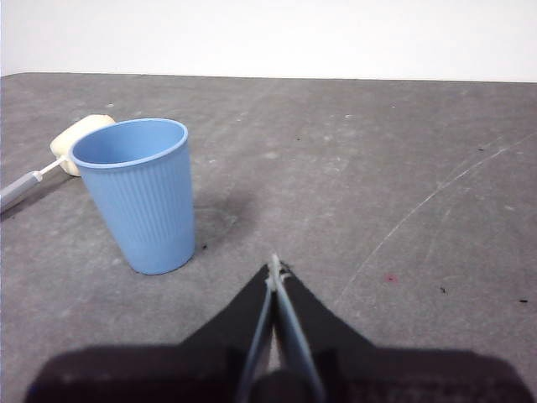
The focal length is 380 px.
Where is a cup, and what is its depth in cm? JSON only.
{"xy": [143, 197], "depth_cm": 26.3}
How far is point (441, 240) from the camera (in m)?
0.321
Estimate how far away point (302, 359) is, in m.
0.083
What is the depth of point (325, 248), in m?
0.323
